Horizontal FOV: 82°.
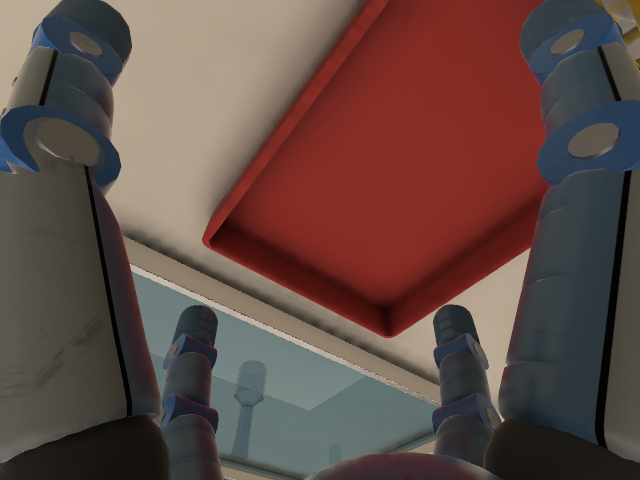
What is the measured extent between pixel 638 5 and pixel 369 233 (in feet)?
1.114

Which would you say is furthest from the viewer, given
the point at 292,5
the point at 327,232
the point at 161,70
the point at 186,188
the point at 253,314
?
the point at 253,314

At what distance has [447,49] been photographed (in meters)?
0.304

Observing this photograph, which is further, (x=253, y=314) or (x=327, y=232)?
(x=253, y=314)

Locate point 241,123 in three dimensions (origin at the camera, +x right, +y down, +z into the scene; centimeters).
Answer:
(-7.5, -11.2, 35.0)

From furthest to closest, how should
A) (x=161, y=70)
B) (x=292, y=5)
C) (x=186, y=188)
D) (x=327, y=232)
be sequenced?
(x=327, y=232) > (x=186, y=188) > (x=161, y=70) > (x=292, y=5)

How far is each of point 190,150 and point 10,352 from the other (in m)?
0.355

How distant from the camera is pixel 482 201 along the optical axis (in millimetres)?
400

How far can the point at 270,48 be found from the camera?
30.8 cm

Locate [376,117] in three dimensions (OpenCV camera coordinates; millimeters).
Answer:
(53, -115, 341)

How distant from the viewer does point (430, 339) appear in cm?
57.0

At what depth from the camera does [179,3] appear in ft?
0.946

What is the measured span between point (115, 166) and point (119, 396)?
1.60 inches

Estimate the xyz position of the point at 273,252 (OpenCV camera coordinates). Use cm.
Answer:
(-5.6, 1.5, 44.1)

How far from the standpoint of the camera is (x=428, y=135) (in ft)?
1.156

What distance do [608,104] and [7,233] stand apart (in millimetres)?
94

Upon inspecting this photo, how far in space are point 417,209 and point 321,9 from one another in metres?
0.218

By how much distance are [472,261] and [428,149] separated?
152 millimetres

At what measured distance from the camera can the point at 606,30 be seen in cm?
7.2

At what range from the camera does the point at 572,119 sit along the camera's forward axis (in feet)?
0.213

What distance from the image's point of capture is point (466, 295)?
19.85 inches

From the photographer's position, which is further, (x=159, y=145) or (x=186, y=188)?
(x=186, y=188)

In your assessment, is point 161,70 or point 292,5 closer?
point 292,5
